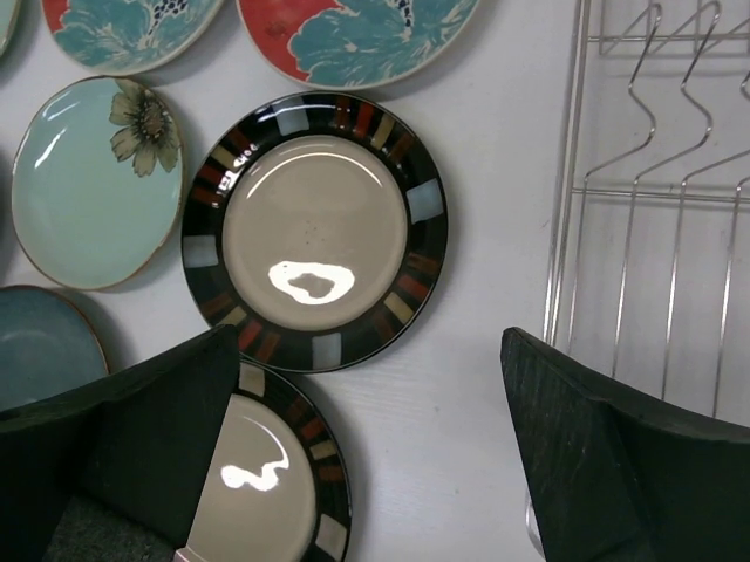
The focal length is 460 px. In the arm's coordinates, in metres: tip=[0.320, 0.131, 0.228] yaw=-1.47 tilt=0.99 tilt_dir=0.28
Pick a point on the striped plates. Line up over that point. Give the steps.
Striped plates: at (314, 228)
Going straight down, the gripper lands at: (452, 329)
Error right in the image ≈ -0.112 m
Error up in the image ≈ 0.082 m
Image right, in the arm's axes = (cos(yaw), sin(yaw)) = (cos(-1.47), sin(-1.47)) = (0.101, -0.995)
Image up, in the arm's axes = (-sin(yaw), cos(yaw)) = (0.995, 0.101)
Move = error right × image right + error up × image up = -0.112 × (0.101, -0.995) + 0.082 × (0.995, 0.101) = (0.070, 0.120) m
Target = tip + move = (0.320, 0.131) + (0.070, 0.120) = (0.390, 0.251) m
Distance to move = √(0.070² + 0.120²) = 0.139 m
Lined up before the move (within 0.02 m)? 0.139 ≥ 0.02, so no
